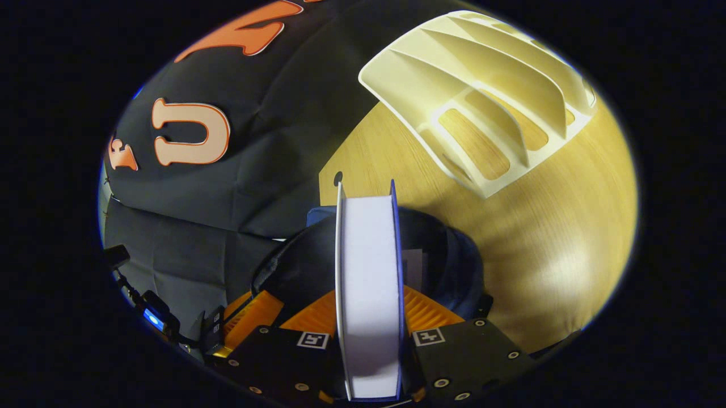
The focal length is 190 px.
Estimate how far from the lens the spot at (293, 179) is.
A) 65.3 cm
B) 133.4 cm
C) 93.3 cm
A

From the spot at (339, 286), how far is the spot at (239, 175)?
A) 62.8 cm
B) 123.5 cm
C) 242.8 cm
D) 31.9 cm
A

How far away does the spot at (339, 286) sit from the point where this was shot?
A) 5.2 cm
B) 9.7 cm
B

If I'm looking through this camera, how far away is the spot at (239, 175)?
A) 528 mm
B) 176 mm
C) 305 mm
A

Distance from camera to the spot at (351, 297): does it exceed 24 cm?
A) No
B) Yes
A

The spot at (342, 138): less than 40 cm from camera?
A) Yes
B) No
B

